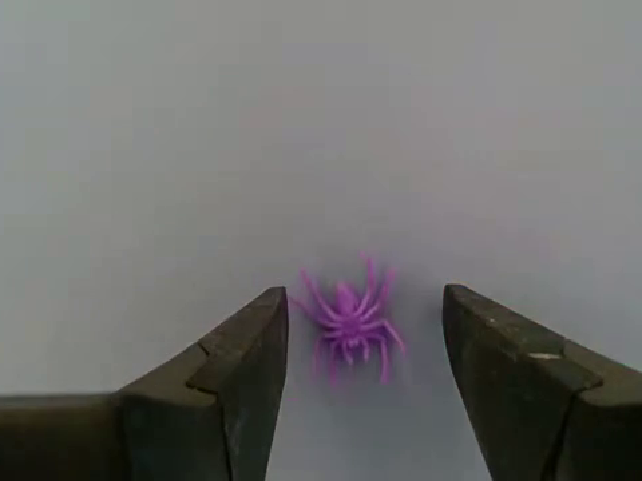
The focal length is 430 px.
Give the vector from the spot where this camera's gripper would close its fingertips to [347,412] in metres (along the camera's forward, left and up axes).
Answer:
(0.002, 0.005, -0.026)

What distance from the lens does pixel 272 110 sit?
0.120m

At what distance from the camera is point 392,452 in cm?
10.9

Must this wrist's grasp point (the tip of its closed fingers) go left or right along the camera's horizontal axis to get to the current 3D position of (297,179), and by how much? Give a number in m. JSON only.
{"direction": "left", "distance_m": 0.018}

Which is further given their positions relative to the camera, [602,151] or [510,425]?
[602,151]

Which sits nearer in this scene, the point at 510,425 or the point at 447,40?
the point at 510,425

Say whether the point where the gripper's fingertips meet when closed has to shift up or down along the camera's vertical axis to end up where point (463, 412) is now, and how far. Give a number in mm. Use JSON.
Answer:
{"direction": "down", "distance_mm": 25}

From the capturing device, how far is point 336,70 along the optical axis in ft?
0.392

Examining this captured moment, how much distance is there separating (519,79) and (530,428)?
8.8 centimetres

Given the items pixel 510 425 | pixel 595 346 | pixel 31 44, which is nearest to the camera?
pixel 510 425

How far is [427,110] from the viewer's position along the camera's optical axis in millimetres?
116

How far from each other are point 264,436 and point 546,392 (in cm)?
5.0

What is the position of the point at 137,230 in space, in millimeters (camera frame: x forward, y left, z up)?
(121, 51, 3)

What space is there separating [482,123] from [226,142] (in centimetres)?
6.9

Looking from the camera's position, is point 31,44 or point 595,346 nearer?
point 595,346

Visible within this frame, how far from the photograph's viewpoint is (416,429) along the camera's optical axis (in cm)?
10.9

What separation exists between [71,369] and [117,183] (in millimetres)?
53

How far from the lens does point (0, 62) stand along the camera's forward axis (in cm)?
13.1

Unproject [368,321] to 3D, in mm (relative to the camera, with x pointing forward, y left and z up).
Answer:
(112, -12, -21)

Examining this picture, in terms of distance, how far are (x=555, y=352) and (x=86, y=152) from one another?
12.7 centimetres

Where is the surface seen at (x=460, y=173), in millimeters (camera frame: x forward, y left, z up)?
(114, -37, 18)

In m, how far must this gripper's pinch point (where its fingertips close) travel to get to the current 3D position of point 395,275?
0.013

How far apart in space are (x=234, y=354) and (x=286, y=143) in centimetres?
6.7

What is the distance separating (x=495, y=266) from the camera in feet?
0.363

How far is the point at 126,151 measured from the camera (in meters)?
0.124

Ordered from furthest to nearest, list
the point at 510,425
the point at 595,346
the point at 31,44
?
the point at 31,44, the point at 595,346, the point at 510,425

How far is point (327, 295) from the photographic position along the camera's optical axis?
11.4 cm
